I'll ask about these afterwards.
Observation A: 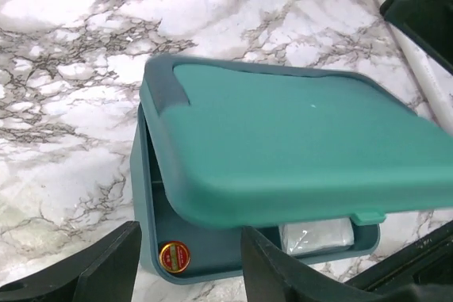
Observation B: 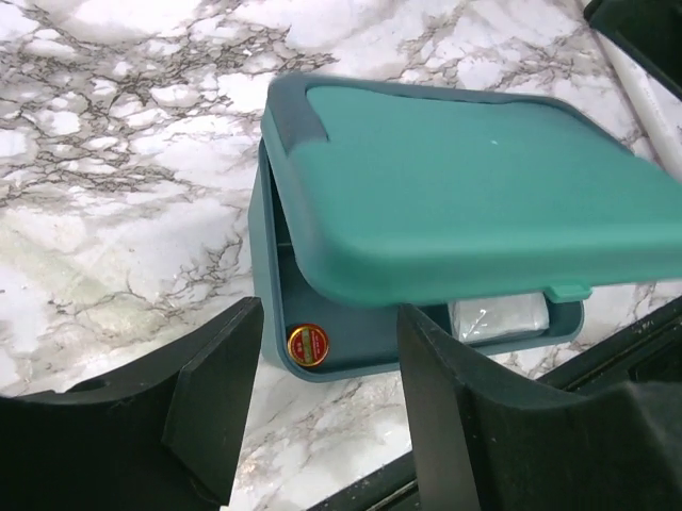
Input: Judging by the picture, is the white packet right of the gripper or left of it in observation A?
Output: right
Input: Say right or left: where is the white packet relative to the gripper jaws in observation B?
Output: right
